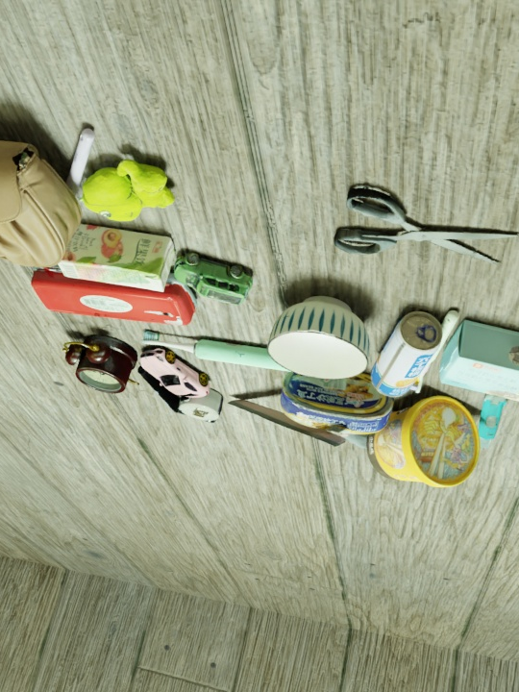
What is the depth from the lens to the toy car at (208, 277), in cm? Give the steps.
Opposite edges: (173, 267), (250, 289)
Actual size across the view ~ 9.0 cm
Size in the image = sqrt((250 - 173)**2 + (289 - 267)**2) = 80 px
Focal length ~ 880 px
Distance = focal length * actual size / size in the image = 880 * 9.0 / 80 = 99.0 cm
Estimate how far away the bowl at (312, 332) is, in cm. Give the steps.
Opposite edges: (267, 345), (369, 345)
Actual size across the view ~ 11.8 cm
Size in the image = 369 - 267 = 102 px
Distance = focal length * actual size / size in the image = 880 * 11.8 / 102 = 101.8 cm
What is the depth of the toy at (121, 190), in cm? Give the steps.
Opposite edges: (80, 196), (174, 196)
Actual size across the view ~ 9.4 cm
Size in the image = 174 - 80 = 94 px
Distance = focal length * actual size / size in the image = 880 * 9.4 / 94 = 88.0 cm
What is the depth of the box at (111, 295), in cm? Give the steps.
Opposite edges: (32, 288), (195, 307)
Actual size across the view ~ 20.0 cm
Size in the image = sqrt((195 - 32)**2 + (307 - 288)**2) = 164 px
Distance = focal length * actual size / size in the image = 880 * 20.0 / 164 = 107.3 cm
